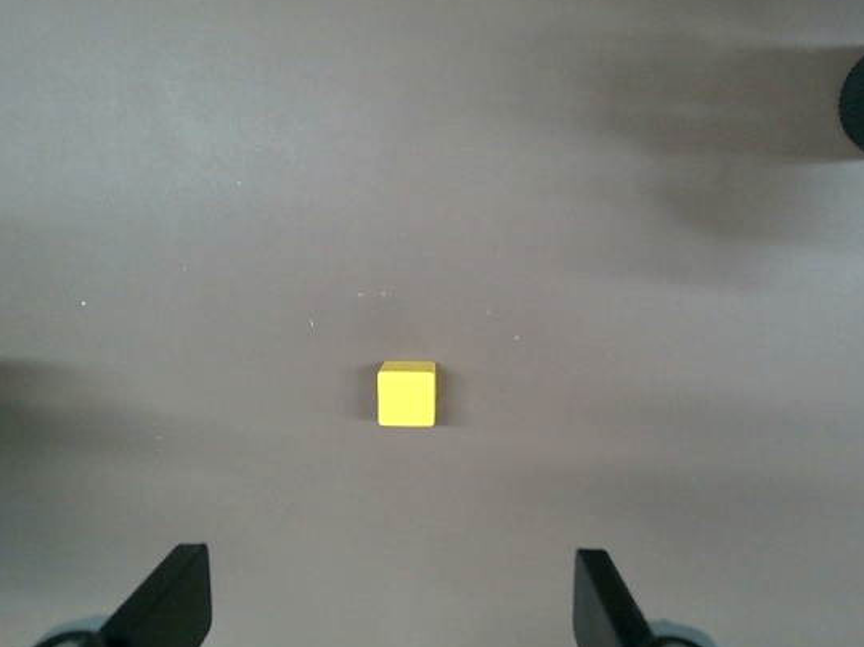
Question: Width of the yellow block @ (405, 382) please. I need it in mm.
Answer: 51

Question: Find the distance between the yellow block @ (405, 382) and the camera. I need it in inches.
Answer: 21.4

